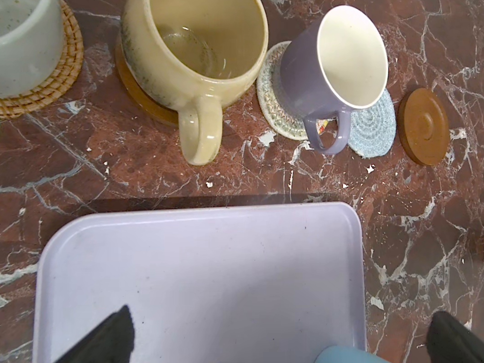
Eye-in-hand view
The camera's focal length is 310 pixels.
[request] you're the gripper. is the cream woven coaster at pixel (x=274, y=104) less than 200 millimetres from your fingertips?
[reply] No.
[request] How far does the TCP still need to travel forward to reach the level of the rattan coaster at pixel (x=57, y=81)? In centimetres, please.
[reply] 16.7 centimetres.
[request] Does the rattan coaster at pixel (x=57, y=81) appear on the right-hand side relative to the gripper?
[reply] No.
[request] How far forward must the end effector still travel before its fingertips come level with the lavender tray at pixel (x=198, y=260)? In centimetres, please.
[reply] 14.3 centimetres.
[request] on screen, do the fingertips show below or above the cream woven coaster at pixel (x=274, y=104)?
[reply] Below.
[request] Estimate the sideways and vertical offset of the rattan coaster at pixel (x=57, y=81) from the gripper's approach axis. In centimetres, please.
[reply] Left by 16.7 centimetres, up by 3.0 centimetres.
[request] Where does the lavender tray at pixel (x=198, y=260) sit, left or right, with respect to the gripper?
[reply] Left.
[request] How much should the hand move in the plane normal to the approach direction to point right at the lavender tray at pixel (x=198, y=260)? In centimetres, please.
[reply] Left by 7.2 centimetres, down by 11.5 centimetres.
